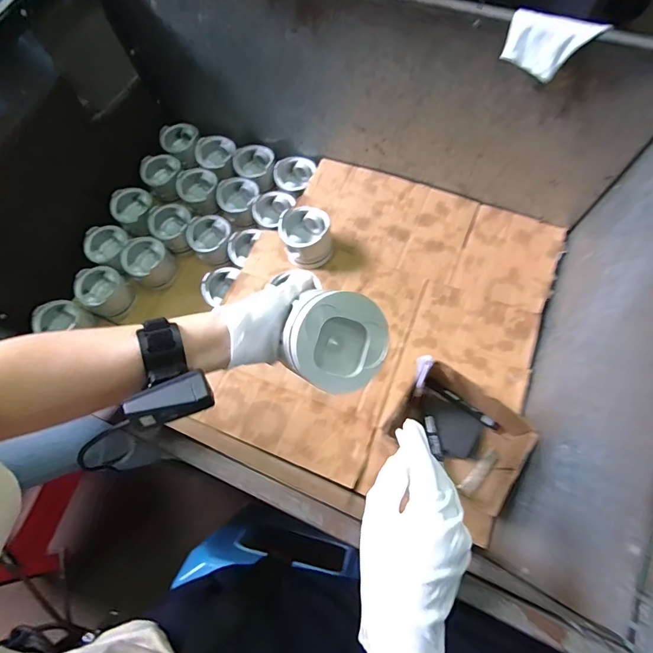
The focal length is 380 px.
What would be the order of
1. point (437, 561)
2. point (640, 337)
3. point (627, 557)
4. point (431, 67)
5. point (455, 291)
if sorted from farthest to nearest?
point (455, 291)
point (431, 67)
point (640, 337)
point (627, 557)
point (437, 561)

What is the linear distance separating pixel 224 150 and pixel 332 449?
837 mm

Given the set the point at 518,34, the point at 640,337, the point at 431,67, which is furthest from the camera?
the point at 431,67

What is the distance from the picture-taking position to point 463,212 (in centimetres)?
87.6

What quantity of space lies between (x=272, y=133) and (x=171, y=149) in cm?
31.4

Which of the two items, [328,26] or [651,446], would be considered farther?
[328,26]

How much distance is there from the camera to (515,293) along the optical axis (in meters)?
0.799

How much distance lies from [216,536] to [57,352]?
454mm

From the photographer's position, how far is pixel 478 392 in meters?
0.662

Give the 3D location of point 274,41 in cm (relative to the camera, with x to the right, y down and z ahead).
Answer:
(-10.0, -55.0, 74.1)

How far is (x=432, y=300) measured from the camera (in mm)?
807

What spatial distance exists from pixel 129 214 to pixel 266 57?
0.516 metres

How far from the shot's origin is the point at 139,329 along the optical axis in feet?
1.138

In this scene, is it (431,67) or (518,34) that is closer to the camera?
(518,34)

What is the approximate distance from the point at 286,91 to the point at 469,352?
27.09 inches

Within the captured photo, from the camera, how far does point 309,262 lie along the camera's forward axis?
82.3cm

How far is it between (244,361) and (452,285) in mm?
563

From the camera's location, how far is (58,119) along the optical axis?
0.745 meters

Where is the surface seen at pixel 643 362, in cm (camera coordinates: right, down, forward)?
(34.6, 3.9, 42.0)

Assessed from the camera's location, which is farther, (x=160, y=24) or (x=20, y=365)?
(x=160, y=24)

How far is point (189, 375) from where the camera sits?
339 millimetres

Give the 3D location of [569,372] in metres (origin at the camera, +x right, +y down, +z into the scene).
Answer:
(0.369, 0.070, 0.584)

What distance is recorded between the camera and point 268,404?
751mm
